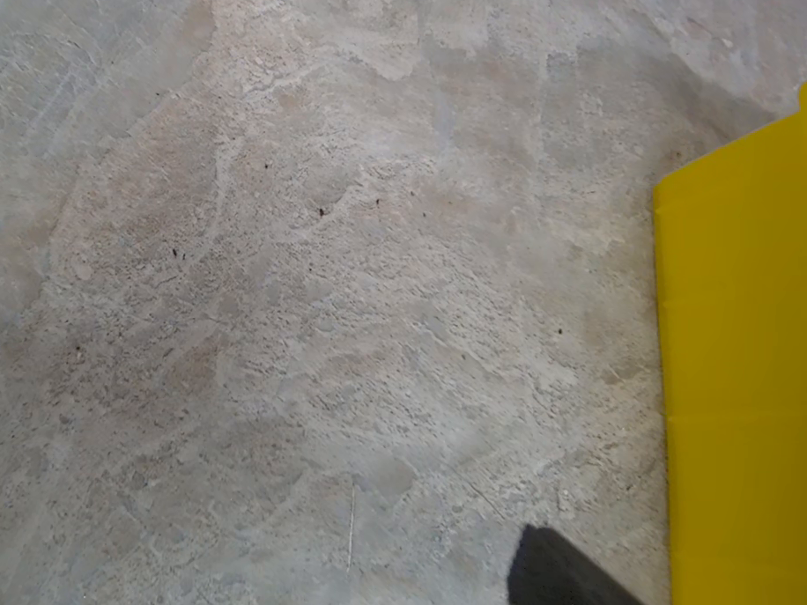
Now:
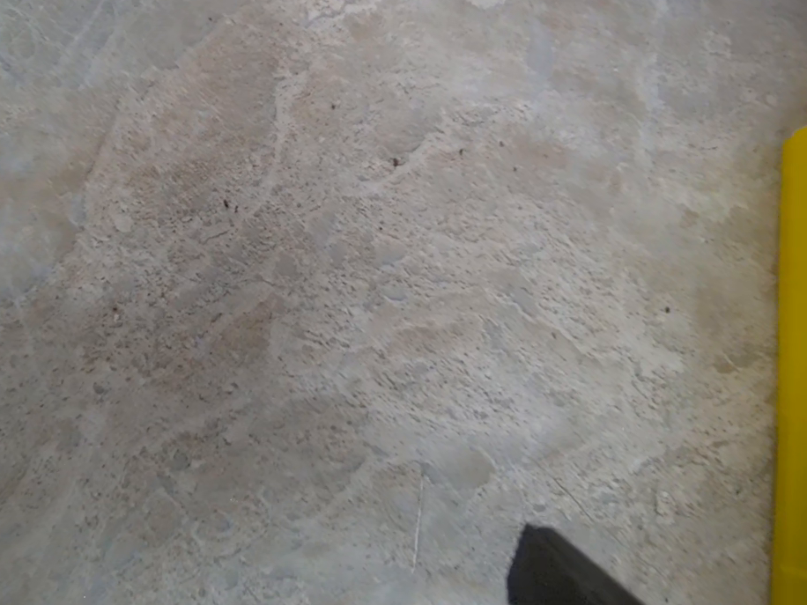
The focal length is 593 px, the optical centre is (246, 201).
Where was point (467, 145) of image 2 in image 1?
[382, 196]
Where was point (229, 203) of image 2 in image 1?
[177, 252]
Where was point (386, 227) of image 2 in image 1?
[315, 268]
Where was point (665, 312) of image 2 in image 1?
[558, 333]
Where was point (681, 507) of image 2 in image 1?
[580, 503]
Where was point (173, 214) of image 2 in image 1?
[128, 263]
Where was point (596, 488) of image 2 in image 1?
[506, 489]
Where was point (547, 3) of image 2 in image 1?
[447, 74]
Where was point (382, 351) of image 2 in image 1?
[315, 376]
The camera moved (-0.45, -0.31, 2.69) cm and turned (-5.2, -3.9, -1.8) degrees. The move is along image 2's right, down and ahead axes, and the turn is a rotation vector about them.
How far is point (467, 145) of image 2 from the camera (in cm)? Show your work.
Same point in image 1: (382, 196)
Lens distortion: small
Without the rotation = (382, 196) rotated by (5.2, 3.9, 1.8) degrees = (427, 146)
Disparity in x = 427 − 467 = -40 px
Pixels from centre = 427 − 246 = 181 px
Depth = (focal length × move right − pixels from centre × move ahead) / disparity = (593 × (-0.45) − 181 × 2.69) / (-40) = (-266.85 − 486.89) / (-40) = -753.74 / (-40) = 18.8 cm
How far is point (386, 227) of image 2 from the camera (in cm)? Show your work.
Same point in image 1: (315, 268)
Lens distortion: small
Without the rotation = (315, 268) rotated by (5.2, 3.9, 1.8) degrees = (354, 217)
Disparity in x = 354 − 386 = -32 px
Pixels from centre = 354 − 246 = 108 px
Depth = (focal length × move right − pixels from centre × move ahead) / disparity = (593 × (-0.45) − 108 × 2.69) / (-32) = (-266.85 − 290.52) / (-32) = -557.37 / (-32) = 17.4 cm
